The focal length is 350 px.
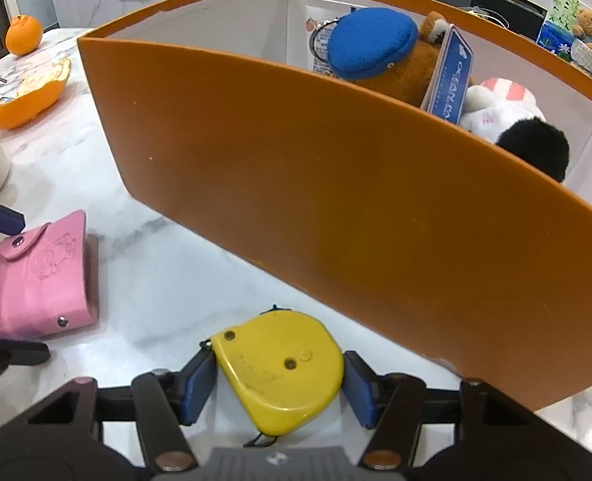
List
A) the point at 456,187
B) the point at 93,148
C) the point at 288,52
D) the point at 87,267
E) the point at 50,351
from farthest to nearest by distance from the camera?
the point at 288,52, the point at 93,148, the point at 87,267, the point at 50,351, the point at 456,187

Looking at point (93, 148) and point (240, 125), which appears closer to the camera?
point (240, 125)

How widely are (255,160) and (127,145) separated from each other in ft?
0.301

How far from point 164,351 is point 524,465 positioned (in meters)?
0.159

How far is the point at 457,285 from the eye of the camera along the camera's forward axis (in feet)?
0.389

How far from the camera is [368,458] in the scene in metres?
0.055

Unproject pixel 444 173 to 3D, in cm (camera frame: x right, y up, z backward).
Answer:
(4.2, 2.0, -9.3)

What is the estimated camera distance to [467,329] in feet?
0.431

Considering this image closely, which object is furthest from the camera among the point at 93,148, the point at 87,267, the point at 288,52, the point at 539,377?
the point at 288,52

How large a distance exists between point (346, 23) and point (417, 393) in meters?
0.161

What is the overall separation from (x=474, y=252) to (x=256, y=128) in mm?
85

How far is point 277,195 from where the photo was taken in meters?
0.140

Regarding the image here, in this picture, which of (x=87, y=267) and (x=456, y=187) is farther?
(x=87, y=267)

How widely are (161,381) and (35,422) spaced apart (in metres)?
0.042

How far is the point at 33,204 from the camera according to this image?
0.717 feet

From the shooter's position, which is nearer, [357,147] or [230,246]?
[357,147]

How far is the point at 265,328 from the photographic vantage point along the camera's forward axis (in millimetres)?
137

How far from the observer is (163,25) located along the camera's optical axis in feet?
0.584

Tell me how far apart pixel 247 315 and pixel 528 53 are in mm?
274

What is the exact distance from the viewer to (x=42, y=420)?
6.0cm

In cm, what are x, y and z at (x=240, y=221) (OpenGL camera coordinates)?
(-2.6, 0.9, -16.9)

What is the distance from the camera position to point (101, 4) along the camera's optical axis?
1405 mm

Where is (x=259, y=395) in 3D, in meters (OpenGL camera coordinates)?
(-0.013, -0.055, -0.118)
